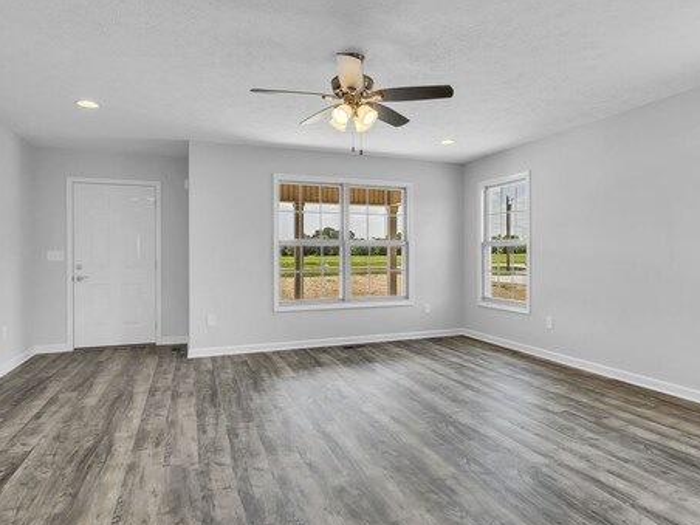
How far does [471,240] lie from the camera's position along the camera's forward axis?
6.37 metres

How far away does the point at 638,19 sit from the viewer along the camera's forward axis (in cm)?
244

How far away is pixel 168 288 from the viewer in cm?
606

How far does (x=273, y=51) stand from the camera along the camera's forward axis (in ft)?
9.53

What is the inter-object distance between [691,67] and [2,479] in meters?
5.02

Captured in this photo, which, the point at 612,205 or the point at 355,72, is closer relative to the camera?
the point at 355,72

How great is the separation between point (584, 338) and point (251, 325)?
373 centimetres

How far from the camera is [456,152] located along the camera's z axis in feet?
18.8

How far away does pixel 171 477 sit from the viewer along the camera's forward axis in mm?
2489

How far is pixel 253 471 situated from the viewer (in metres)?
2.54

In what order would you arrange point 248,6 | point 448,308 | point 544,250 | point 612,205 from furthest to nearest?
1. point 448,308
2. point 544,250
3. point 612,205
4. point 248,6

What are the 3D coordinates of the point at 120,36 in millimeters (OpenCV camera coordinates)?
(-1377, -1364, 2752)

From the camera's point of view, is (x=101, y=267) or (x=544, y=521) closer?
(x=544, y=521)

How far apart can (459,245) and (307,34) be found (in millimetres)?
4449

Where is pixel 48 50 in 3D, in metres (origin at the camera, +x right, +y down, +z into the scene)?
(-1.92, -1.36, 2.95)

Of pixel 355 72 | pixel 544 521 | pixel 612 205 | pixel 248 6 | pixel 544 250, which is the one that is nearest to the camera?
pixel 544 521

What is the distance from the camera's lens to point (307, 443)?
2.89m

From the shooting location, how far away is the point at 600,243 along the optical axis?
4.38 metres

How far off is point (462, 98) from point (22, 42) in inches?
122

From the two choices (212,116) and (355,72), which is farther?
(212,116)

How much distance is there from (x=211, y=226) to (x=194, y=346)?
1.39m

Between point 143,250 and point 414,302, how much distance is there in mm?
3685

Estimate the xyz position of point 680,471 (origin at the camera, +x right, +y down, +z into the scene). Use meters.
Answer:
(1.82, 1.14, 2.40)
